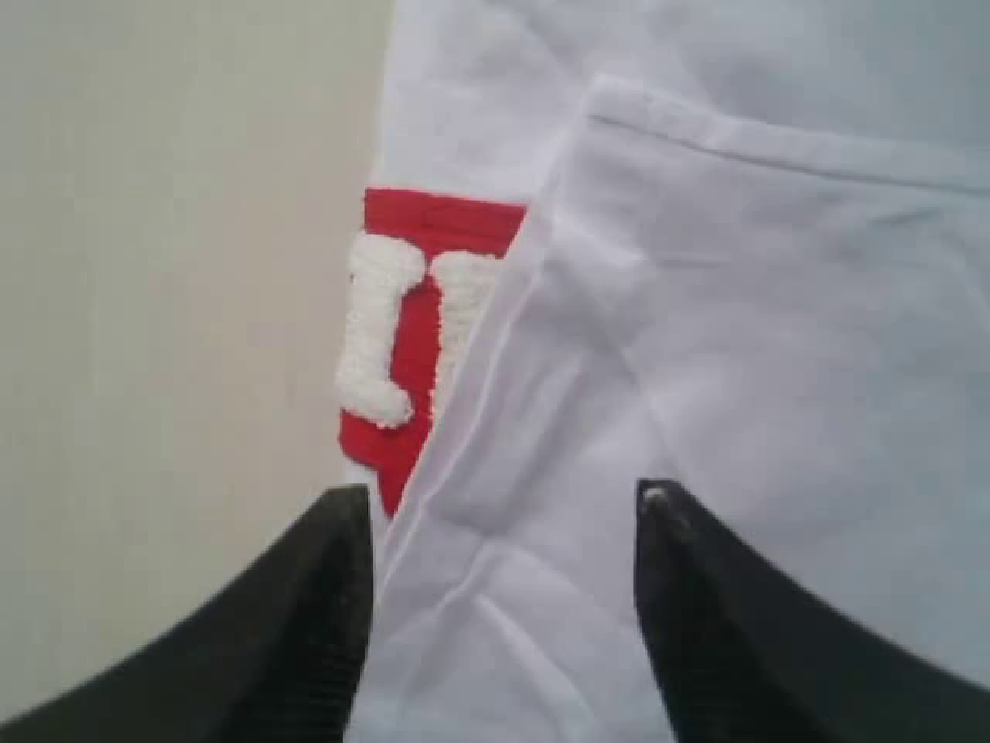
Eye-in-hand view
> If I want the fingers aimed exactly at the red logo at column 404, row 333, how do I shift them without going forward? Tell me briefly.
I'd say 0.022 metres to the left and 0.010 metres up.
> If the hand keeps moving straight where it points, how far until the fingertips are level with the red logo at column 404, row 333? Tell me briefly.
0.066 metres more.
